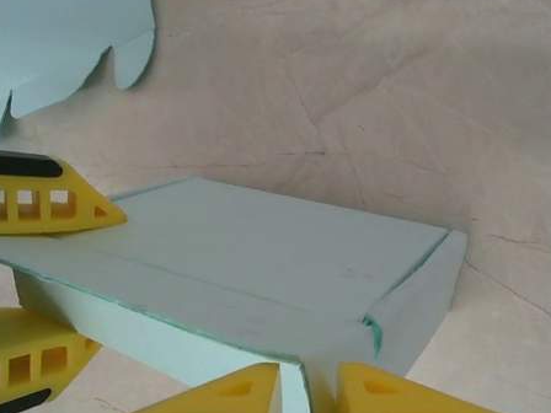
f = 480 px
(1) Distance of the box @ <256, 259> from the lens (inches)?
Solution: Looking through the camera, the box @ <256, 259> is about 6.3in away.
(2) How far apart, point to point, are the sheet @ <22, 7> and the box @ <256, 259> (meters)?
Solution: The distance from the sheet @ <22, 7> to the box @ <256, 259> is 0.323m.
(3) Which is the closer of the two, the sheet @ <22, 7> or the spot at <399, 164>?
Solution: Measured from the camera, the closer of the sheet @ <22, 7> and the spot at <399, 164> is the spot at <399, 164>.
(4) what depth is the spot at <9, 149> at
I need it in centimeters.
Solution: In this image, the depth of the spot at <9, 149> is roughly 37.3cm.
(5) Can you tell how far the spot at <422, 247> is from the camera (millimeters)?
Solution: The spot at <422, 247> is at a depth of 183mm.
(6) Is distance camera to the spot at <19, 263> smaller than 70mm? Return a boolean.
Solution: False
